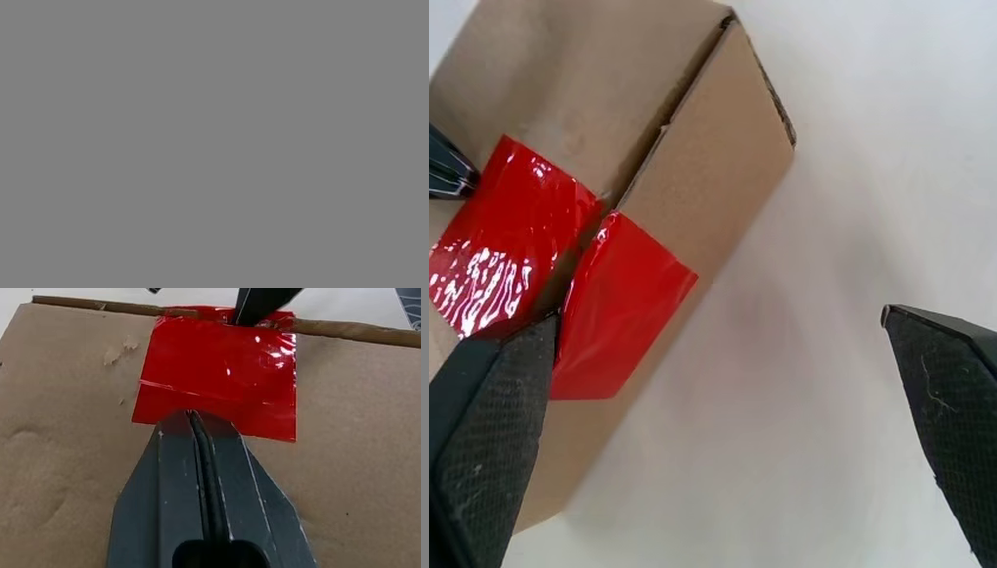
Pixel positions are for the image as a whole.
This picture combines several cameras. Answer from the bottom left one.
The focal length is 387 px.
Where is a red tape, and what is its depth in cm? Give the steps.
Position in the image: (222, 373)
Edges: (145, 360), (294, 379)
Size in pixels = sqrt((294 - 145)^2 + (379 - 360)^2) = 150 px
Physical size: about 4.5 cm
Distance = focal length * physical size / size in pixels = 387 * 4.5 / 150 = 11.6 cm
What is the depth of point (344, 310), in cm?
22.3
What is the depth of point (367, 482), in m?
0.10
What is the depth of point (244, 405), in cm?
10.9
